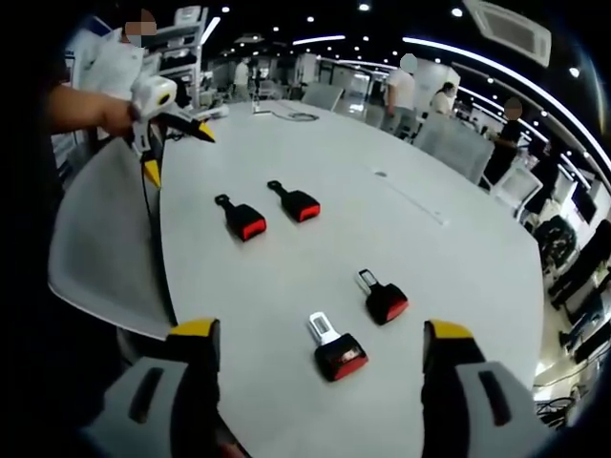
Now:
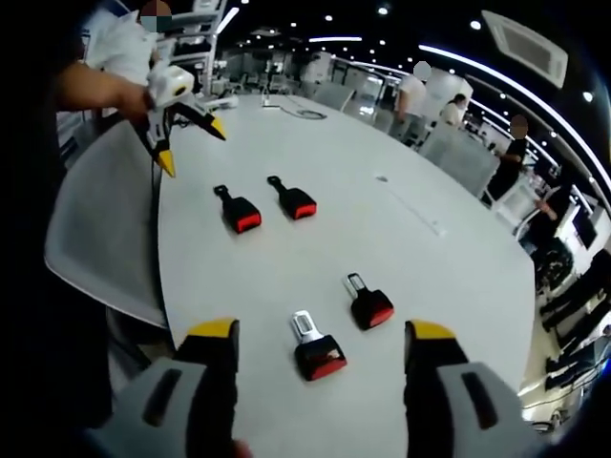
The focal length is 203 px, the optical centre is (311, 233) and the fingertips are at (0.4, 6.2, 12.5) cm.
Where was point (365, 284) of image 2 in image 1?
[377, 280]
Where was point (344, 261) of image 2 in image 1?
[352, 259]
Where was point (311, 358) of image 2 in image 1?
[332, 359]
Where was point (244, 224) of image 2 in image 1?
[250, 231]
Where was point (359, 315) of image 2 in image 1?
[374, 310]
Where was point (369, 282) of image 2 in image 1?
[380, 277]
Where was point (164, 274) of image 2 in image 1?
[172, 288]
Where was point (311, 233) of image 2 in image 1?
[317, 234]
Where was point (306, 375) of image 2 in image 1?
[329, 376]
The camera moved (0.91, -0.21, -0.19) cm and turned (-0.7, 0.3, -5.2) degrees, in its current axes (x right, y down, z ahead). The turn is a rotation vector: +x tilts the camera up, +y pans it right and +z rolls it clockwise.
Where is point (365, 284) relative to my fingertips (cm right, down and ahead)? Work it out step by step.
Same point in image 1: (377, 280)
Lens distortion: small
Corrected for the turn = (377, 280) rotated by (0.7, -0.3, 5.2) degrees = (371, 283)
Disparity in x = 371 - 365 = 6 px, too small to triangulate
Depth by eye ~ 29.7 cm
Right of the camera ~ 8.3 cm
Down from the camera ~ 7.9 cm
Offset = (right, down, depth) - fingertips = (8.3, 7.9, 29.7) - (0.4, 6.2, 12.5) = (7.9, 1.7, 17.2) cm
Is that point where the fingertips would close? no
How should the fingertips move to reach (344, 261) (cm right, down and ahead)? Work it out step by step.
Same point in image 1: (352, 259)
Lens distortion: small
Corrected for the turn = (352, 259) rotated by (0.7, -0.3, 5.2) degrees = (348, 260)
Disparity in x = 348 - 344 = 4 px, too small to triangulate
Depth by eye ~ 32.9 cm
Right of the camera ~ 5.4 cm
Down from the camera ~ 4.7 cm
Offset = (right, down, depth) - fingertips = (5.4, 4.7, 32.9) - (0.4, 6.2, 12.5) = (5.0, -1.5, 20.4) cm
Is that point where the fingertips would close? no
